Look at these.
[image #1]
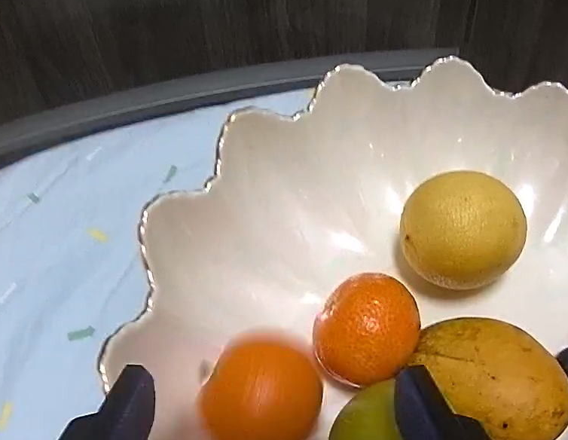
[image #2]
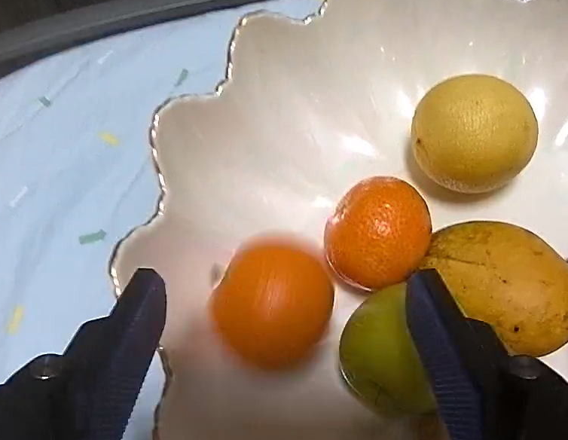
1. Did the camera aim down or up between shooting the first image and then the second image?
down
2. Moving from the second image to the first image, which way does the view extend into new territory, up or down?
up
